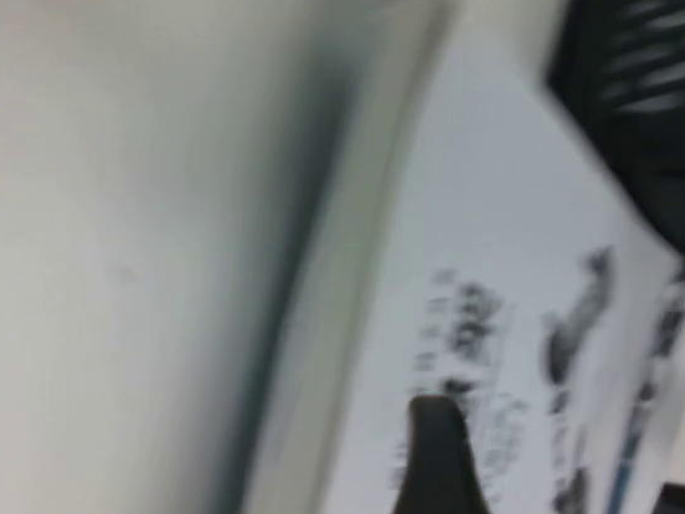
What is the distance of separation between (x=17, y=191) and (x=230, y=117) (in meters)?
0.067

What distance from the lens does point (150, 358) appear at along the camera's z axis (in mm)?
198

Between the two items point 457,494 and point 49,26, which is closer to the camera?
point 457,494

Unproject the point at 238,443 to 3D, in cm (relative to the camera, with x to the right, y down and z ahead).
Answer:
(-3.1, 5.6, 22.5)

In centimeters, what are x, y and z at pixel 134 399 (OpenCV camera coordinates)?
(-5.4, 3.7, 19.5)

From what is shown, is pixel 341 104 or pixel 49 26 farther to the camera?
pixel 341 104

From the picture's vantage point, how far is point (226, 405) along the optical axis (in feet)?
0.723

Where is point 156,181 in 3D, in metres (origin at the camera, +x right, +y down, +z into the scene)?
(-0.049, -0.020, 0.196)

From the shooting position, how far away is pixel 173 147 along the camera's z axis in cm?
20.0

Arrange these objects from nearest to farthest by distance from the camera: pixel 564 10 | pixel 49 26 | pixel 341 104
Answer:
pixel 49 26, pixel 341 104, pixel 564 10

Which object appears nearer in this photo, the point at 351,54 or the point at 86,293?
the point at 86,293

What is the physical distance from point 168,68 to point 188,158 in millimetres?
24

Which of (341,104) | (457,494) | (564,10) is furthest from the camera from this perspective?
(564,10)

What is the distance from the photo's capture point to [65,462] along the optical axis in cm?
18.0

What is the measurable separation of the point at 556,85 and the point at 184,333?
219mm

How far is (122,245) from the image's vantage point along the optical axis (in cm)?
18.9

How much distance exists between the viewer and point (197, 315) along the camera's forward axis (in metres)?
0.210

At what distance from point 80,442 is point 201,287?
5.2 centimetres

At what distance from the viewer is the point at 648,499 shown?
0.390 metres

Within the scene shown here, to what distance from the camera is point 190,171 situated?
8.06 inches

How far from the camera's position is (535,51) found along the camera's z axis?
0.349m

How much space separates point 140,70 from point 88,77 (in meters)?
0.015
